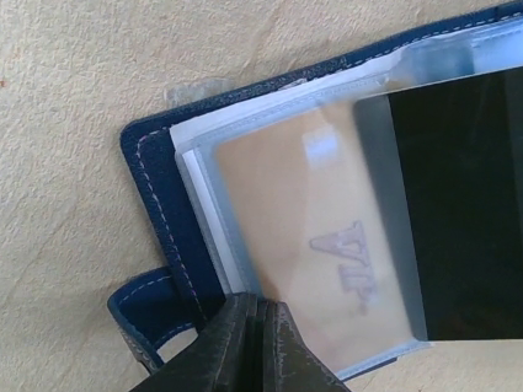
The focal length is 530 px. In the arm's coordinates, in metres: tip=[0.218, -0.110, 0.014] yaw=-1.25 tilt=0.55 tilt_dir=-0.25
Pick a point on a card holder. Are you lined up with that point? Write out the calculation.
Card holder: at (171, 299)
Spot straight below the gripper: (251, 294)
Error right in the image ≈ -0.023 m
Error up in the image ≈ 0.003 m
Image right, in the arm's axes = (cos(yaw), sin(yaw)) = (cos(-1.25), sin(-1.25)) = (0.315, -0.949)
Image up, in the arm's axes = (-sin(yaw), cos(yaw)) = (0.949, 0.315)
Move = error right * image right + error up * image up = -0.023 * (0.315, -0.949) + 0.003 * (0.949, 0.315) = (-0.004, 0.023) m
Goal = tip + move = (0.218, -0.110) + (-0.004, 0.023) = (0.214, -0.087) m
Distance to move = sqrt((-0.004)^2 + 0.023^2) = 0.023 m
Lined up (within 0.02 m)? 0.023 >= 0.02, so no
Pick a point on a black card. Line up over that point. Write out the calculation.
Black card: at (497, 139)
Spot straight below the gripper: (251, 294)
Error right in the image ≈ 0.056 m
Error up in the image ≈ 0.048 m
Image right, in the arm's axes = (cos(yaw), sin(yaw)) = (cos(-1.25), sin(-1.25)) = (0.315, -0.949)
Image up, in the arm's axes = (-sin(yaw), cos(yaw)) = (0.949, 0.315)
Move = error right * image right + error up * image up = 0.056 * (0.315, -0.949) + 0.048 * (0.949, 0.315) = (0.063, -0.038) m
Goal = tip + move = (0.218, -0.110) + (0.063, -0.038) = (0.281, -0.148) m
Distance to move = sqrt(0.063^2 + (-0.038)^2) = 0.074 m
Lined up already (within 0.02 m)? 0.074 >= 0.02, so no
